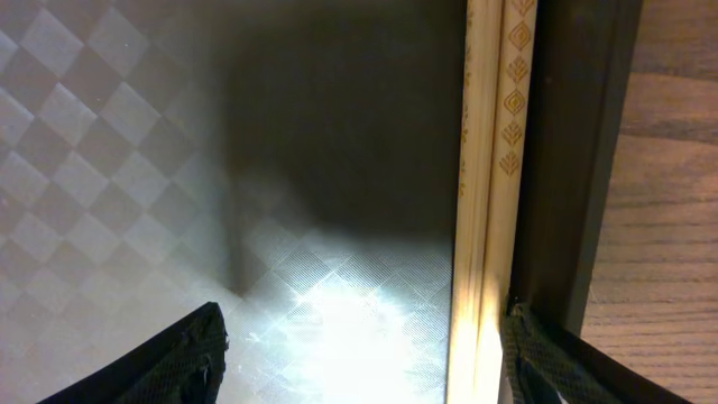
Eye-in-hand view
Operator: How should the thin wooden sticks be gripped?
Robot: Gently, across both sticks
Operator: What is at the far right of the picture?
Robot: It is a brown surface with wood grain.
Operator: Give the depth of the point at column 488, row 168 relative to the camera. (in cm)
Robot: 9.0cm
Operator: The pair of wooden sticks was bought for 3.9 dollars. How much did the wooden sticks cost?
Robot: The wooden sticks cost 3.9 dollars.
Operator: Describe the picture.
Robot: Two black gripper fingers reach toward a pair of light wooden sticks with engraved patterns, lying on a shiny grey checkered surface beside a dark edge and brown wood.
